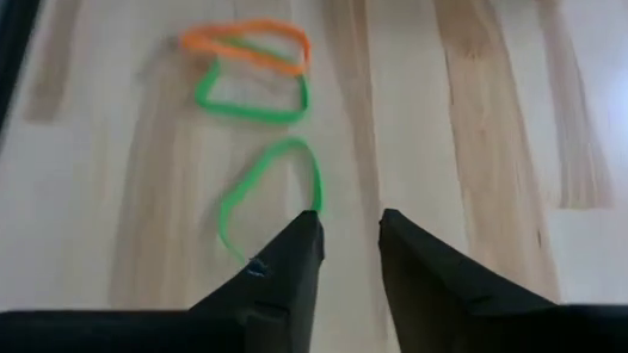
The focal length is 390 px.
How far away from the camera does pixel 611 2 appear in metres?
0.253

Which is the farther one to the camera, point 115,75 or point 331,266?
point 115,75

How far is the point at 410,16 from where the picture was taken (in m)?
0.237

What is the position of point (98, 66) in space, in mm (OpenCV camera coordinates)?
(-117, -60, 210)

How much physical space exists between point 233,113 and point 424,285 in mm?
156

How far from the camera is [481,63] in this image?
229mm

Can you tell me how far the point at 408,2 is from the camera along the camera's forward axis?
0.240m

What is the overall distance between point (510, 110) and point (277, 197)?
0.465 ft

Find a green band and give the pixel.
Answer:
[268, 196]

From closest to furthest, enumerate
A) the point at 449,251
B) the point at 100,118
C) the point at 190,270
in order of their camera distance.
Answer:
the point at 449,251
the point at 190,270
the point at 100,118

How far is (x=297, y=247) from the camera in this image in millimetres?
81

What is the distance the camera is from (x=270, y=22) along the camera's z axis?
22.6cm

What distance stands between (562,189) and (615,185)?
32 mm

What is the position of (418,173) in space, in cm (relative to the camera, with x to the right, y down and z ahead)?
(5.5, -0.2, 20.3)

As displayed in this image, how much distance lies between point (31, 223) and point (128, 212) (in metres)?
0.043

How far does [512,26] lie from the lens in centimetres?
24.0

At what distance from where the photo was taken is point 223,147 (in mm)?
200
